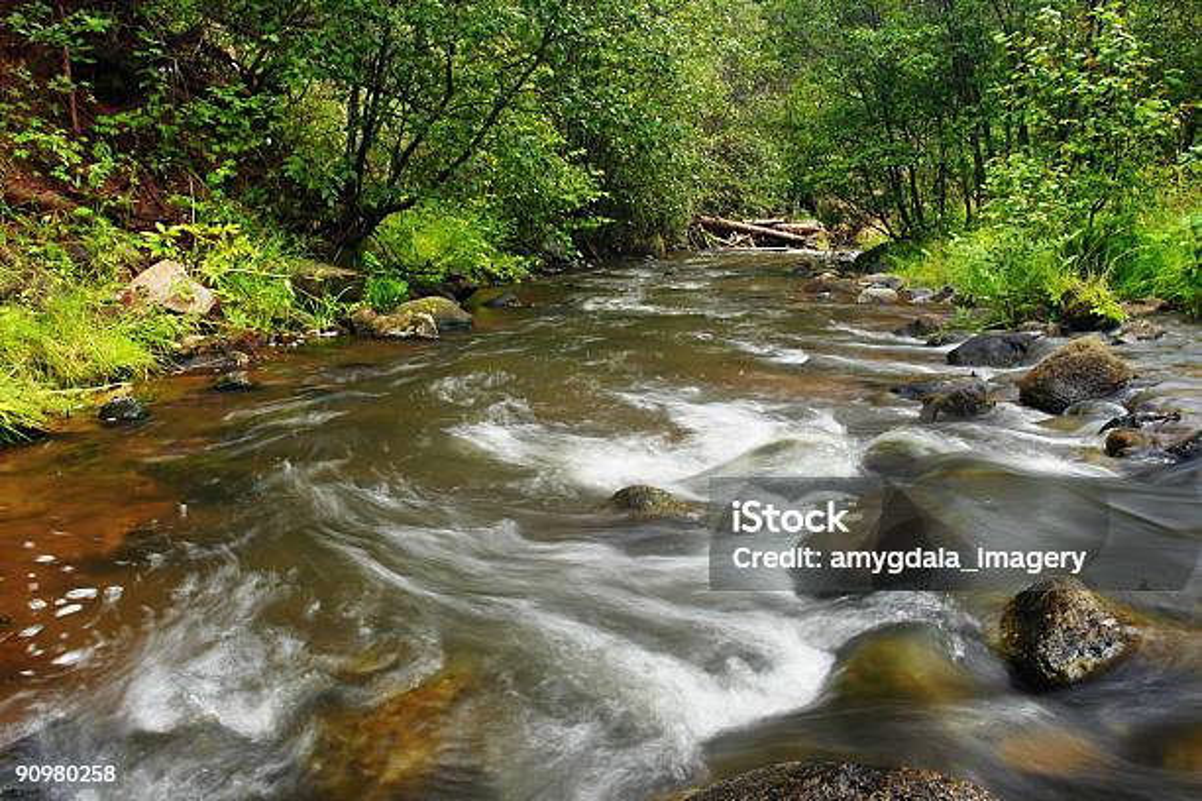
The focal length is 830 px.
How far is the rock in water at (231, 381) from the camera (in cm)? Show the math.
Opposite edges: (214, 386), (254, 386)
Physical size ~ 35.2 cm
Size in pixels = 254 - 214 = 40 px
Depth = focal length * physical size / size in pixels = 830 * 35.2 / 40 = 730.4 cm
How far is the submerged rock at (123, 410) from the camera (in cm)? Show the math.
Opposite edges: (97, 416), (148, 410)
Physical size ~ 38.4 cm
Size in pixels = sqrt((148 - 97)**2 + (416 - 410)**2) = 51 px
Depth = focal length * physical size / size in pixels = 830 * 38.4 / 51 = 624.9 cm
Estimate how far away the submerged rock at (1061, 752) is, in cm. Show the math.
Opposite edges: (999, 755), (1111, 755)
Physical size ~ 33.6 cm
Size in pixels = 1111 - 999 = 112 px
Depth = focal length * physical size / size in pixels = 830 * 33.6 / 112 = 249.0 cm
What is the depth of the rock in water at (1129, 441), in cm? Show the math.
Opposite edges: (1104, 443), (1155, 443)
Physical size ~ 31.0 cm
Size in pixels = 1155 - 1104 = 51 px
Depth = focal length * physical size / size in pixels = 830 * 31.0 / 51 = 504.5 cm
